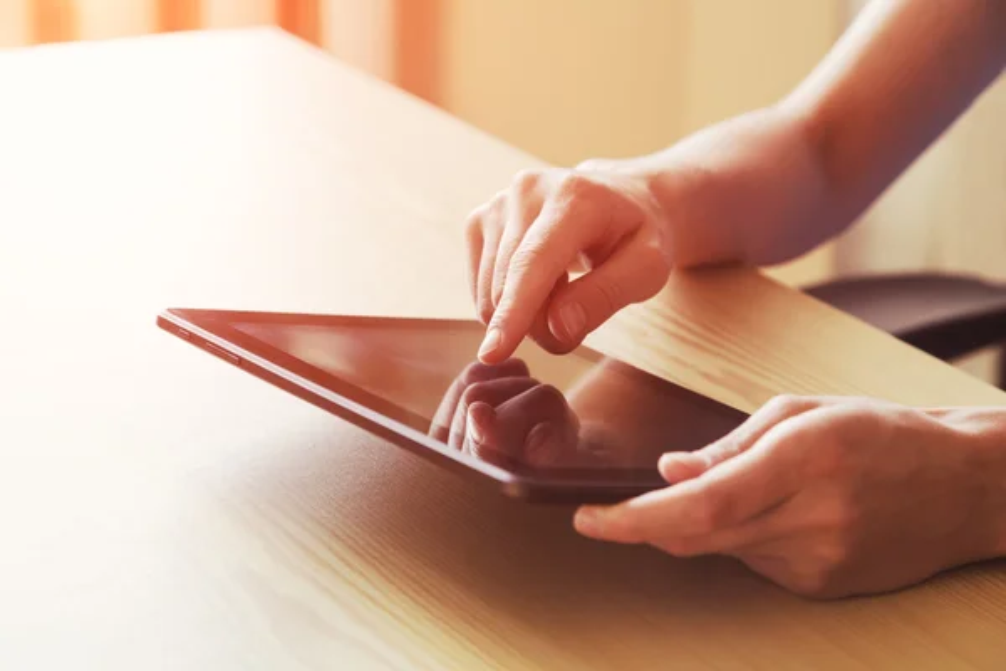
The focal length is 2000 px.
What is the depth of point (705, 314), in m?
1.04
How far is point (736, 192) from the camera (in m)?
1.17
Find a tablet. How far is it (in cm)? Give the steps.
Position in the image: (475, 400)
Endpoints: (158, 324), (721, 435)
Apparent span = √((721 − 158)² + (435 − 324)²) = 574 px
Actual span ≈ 23.0 cm
Distance = focal length × actual span ÷ apparent span = 2000 × 23.0 ÷ 574 = 80.1 cm
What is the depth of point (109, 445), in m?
0.84
